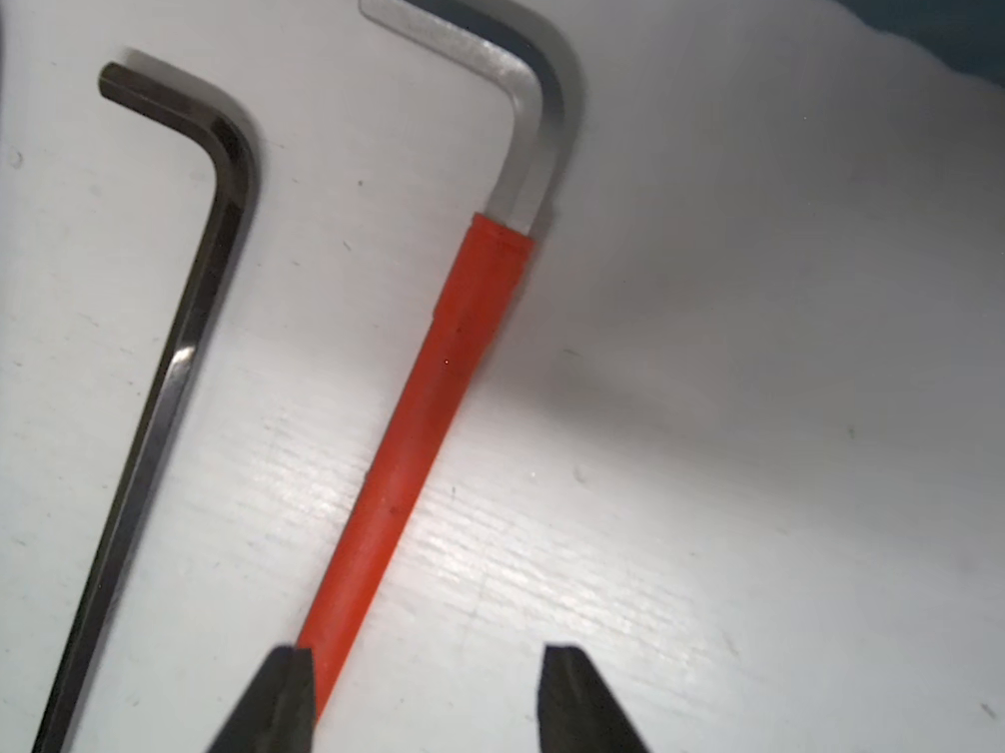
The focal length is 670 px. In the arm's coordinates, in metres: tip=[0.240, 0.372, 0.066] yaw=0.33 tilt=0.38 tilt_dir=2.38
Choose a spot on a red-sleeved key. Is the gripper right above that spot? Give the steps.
Red-sleeved key: pixel (424, 409)
Spot straight below the gripper: (463, 501)
Error right in the picture ≈ -0.008 m
Error up in the picture ≈ 0.022 m
Picture right, in the arm's axes = (cos(yaw), sin(yaw)) = (cos(0.33), sin(0.33)) = (0.946, 0.324)
Picture up, in the arm's axes = (-sin(yaw), cos(yaw)) = (-0.324, 0.946)
Move = error right * picture right + error up * picture up = -0.008 * (0.946, 0.324) + 0.022 * (-0.324, 0.946) = (-0.015, 0.018) m
Target = tip + move = (0.240, 0.372) + (-0.015, 0.018) = (0.225, 0.390) m
Distance to move = sqrt((-0.015)^2 + 0.018^2) = 0.023 m
Lined up (within 0.02 m)? 0.023 >= 0.02, so no
